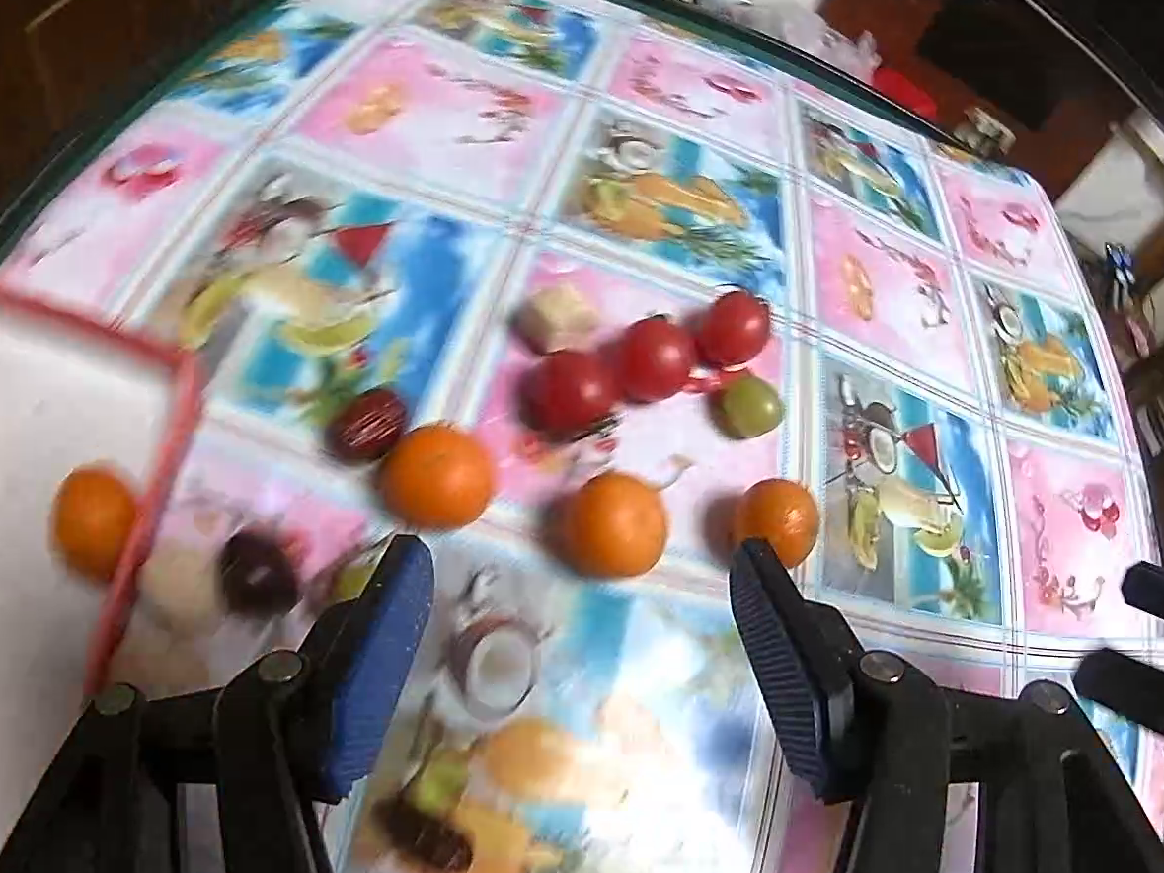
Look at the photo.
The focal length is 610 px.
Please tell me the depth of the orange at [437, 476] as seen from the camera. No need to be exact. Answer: Somewhere near 177 millimetres.
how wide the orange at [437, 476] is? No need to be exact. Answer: It's about 35 millimetres across.
